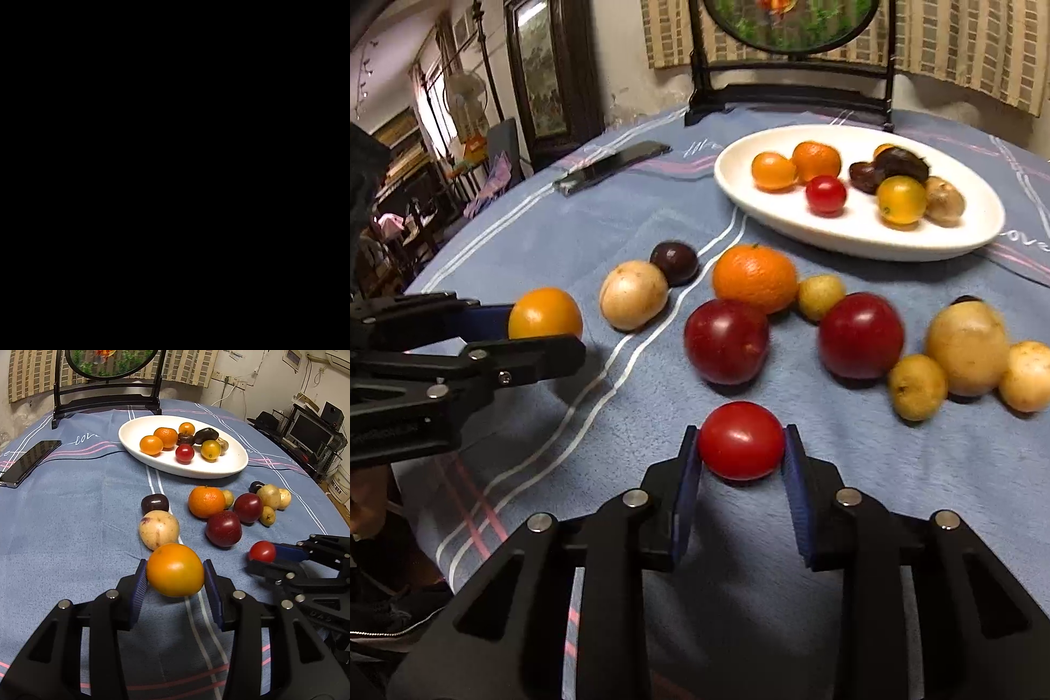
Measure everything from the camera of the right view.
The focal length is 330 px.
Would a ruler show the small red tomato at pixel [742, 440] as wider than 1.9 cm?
Yes
